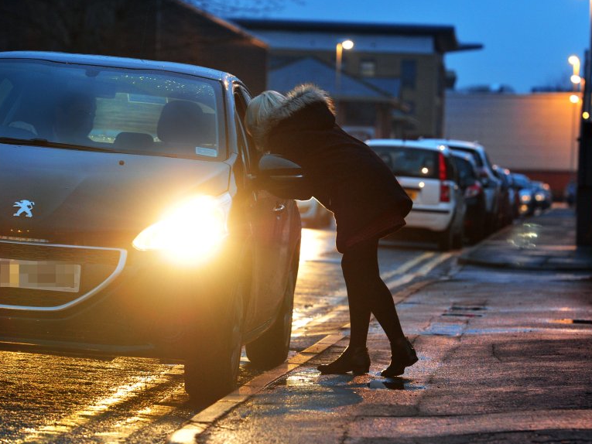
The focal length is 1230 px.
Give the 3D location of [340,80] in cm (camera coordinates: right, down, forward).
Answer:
(278, -889, 7722)

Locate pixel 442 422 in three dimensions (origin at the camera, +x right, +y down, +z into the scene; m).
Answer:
(0.63, 0.87, 5.32)

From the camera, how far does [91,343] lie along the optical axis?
5.57 m

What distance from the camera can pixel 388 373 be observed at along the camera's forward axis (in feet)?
22.2

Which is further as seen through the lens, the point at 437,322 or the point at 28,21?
the point at 28,21

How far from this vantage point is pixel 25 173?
585 centimetres

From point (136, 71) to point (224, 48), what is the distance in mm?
47798

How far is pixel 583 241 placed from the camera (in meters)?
22.8

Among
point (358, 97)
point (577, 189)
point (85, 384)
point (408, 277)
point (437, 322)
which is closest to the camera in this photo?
point (85, 384)

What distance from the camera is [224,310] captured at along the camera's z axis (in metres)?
5.79

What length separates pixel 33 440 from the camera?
521 centimetres

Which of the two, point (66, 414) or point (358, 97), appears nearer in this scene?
point (66, 414)

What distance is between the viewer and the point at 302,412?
221 inches

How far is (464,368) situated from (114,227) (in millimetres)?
2492

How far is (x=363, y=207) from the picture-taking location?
6.66 metres

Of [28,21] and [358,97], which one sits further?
[358,97]

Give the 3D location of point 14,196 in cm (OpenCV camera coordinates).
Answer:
(-130, -12, 569)

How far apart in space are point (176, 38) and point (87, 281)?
36858mm

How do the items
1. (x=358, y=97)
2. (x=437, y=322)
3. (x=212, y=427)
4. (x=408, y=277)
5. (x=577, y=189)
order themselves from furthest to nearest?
1. (x=358, y=97)
2. (x=577, y=189)
3. (x=408, y=277)
4. (x=437, y=322)
5. (x=212, y=427)

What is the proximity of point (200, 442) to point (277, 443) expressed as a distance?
31cm

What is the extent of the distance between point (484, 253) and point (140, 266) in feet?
47.9

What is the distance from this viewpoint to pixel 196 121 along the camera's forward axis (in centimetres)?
667

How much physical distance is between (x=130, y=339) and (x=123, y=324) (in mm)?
79
